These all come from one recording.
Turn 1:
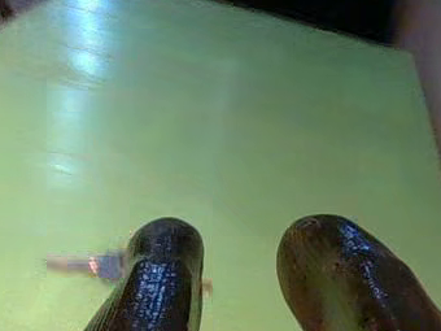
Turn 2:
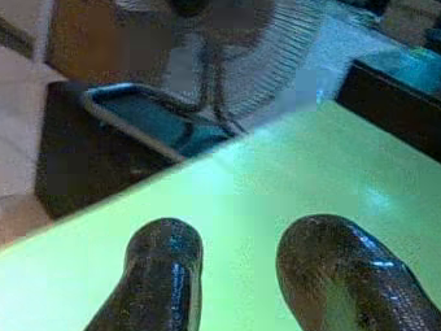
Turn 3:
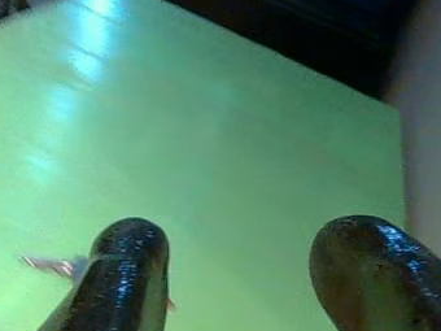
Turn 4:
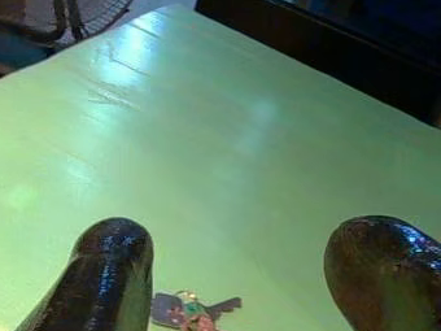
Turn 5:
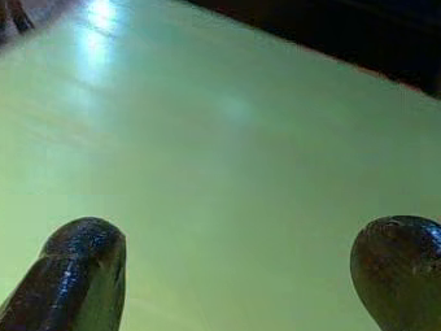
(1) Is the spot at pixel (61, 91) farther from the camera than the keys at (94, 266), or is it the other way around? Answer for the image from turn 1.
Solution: Comparing the spot at pixel (61, 91) with the keys at (94, 266), the object at greater depth is the spot at pixel (61, 91).
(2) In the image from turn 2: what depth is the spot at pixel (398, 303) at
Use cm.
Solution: The z-distance from the camera to the spot at pixel (398, 303) is 6.9 centimetres.
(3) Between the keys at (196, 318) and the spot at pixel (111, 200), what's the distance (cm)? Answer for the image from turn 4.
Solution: Going straight from the keys at (196, 318) to the spot at pixel (111, 200) covers 11.4 centimetres.
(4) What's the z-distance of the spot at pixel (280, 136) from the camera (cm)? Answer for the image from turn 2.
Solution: From the look of it, the spot at pixel (280, 136) is 61.1 centimetres from the camera.
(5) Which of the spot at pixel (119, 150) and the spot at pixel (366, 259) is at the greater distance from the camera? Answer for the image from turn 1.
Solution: In terms of distance to the camera, between the spot at pixel (119, 150) and the spot at pixel (366, 259) the larger belongs to the spot at pixel (119, 150).
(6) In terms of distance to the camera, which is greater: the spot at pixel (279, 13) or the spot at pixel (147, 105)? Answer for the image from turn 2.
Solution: Between the spot at pixel (279, 13) and the spot at pixel (147, 105), the greater distance from the camera belongs to the spot at pixel (147, 105).
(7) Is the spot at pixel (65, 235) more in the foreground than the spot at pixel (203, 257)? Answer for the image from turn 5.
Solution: yes
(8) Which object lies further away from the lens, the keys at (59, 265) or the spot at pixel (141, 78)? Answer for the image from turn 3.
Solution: Ranking the keys at (59, 265) and the spot at pixel (141, 78) by depth, the farther comes out as the spot at pixel (141, 78).
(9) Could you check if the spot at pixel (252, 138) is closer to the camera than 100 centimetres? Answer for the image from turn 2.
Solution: yes
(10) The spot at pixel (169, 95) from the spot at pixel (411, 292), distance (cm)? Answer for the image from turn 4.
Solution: The straight-line distance between the spot at pixel (169, 95) and the spot at pixel (411, 292) is 48.1 centimetres.
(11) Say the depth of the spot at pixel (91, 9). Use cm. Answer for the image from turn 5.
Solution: The distance from the camera to the spot at pixel (91, 9) is 55.2 centimetres.
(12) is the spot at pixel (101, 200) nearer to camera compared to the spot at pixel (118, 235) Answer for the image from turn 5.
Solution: no
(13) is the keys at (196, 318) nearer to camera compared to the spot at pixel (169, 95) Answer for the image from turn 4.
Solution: yes
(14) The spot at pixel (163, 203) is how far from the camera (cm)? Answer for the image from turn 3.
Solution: In camera coordinates, the spot at pixel (163, 203) has a depth of 39.8 centimetres.
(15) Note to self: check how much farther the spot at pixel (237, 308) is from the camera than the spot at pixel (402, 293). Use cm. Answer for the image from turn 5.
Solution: Measured from the camera, the spot at pixel (237, 308) sits behind the spot at pixel (402, 293) by 18.6 centimetres.
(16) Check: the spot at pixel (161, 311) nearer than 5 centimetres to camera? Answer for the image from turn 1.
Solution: no
